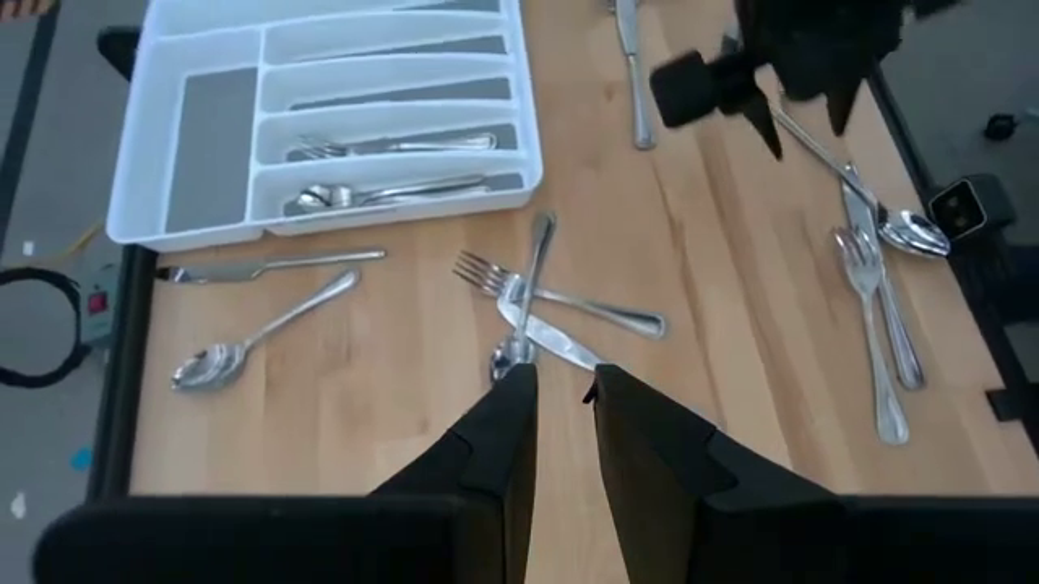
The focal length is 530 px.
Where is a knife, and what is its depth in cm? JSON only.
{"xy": [236, 270], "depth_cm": 48.9}
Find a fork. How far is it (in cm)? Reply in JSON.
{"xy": [861, 252], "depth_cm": 45.6}
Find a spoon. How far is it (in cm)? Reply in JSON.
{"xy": [211, 370], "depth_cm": 44.2}
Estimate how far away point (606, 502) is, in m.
0.406
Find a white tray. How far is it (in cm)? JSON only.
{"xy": [265, 72], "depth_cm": 51.3}
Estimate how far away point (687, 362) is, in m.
0.440
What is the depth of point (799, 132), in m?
0.505
